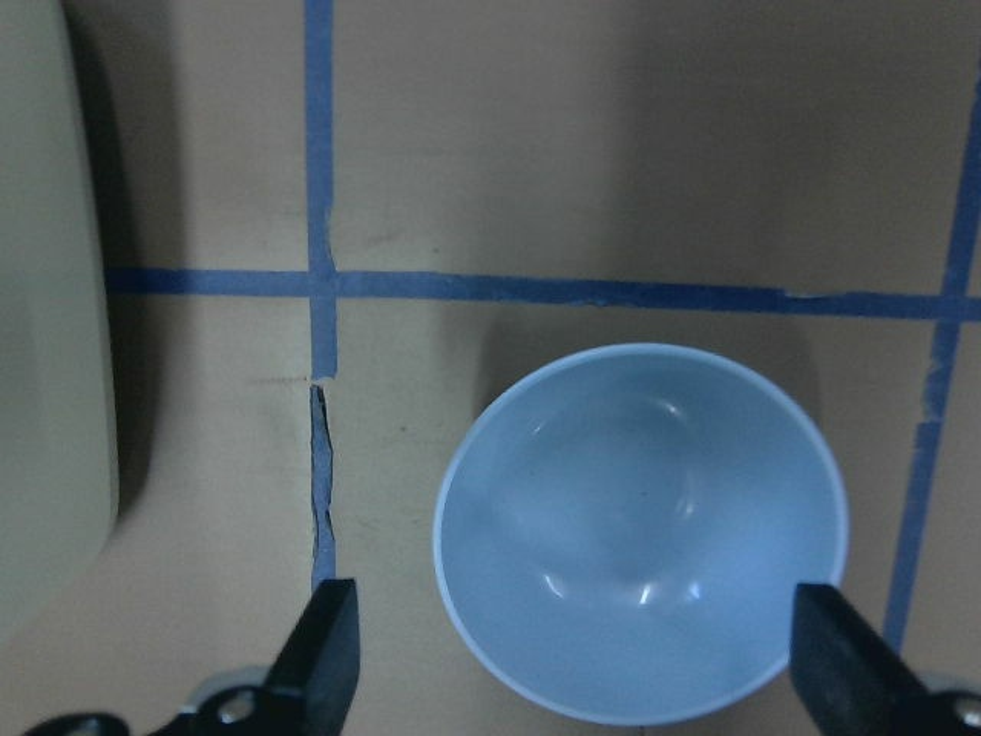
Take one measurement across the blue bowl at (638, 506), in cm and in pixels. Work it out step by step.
Actual span ≈ 13.5 cm
Edge pixels: (530, 700), (743, 366)
Apparent span = √((743 − 530)² + (700 − 366)²) = 396 px
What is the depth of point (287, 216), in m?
0.266
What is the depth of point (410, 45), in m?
0.252
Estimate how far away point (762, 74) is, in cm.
25.2
